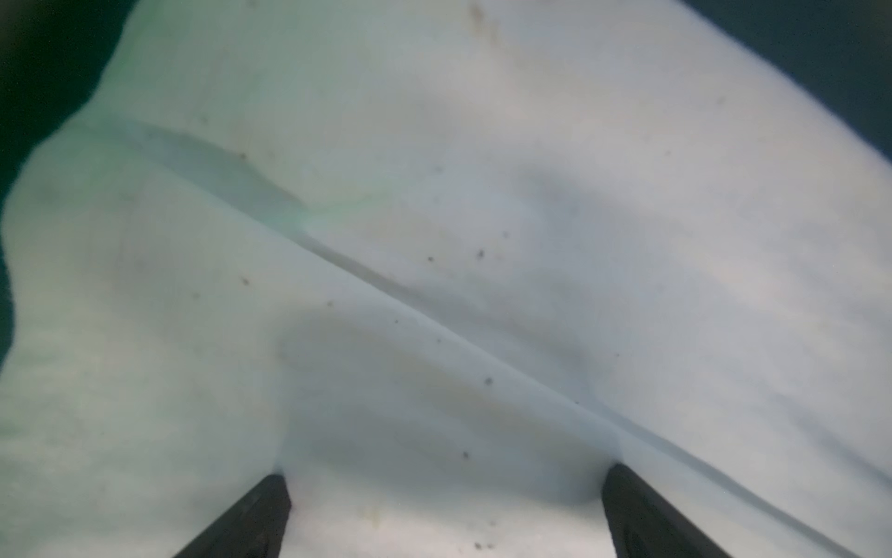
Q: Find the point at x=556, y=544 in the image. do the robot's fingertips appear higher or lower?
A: Higher
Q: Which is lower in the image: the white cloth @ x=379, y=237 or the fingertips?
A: The fingertips
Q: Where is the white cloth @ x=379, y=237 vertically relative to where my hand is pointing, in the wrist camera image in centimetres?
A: 6.0 up
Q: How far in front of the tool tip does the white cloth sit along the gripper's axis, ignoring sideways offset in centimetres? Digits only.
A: 2.8
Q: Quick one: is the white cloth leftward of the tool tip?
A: Yes
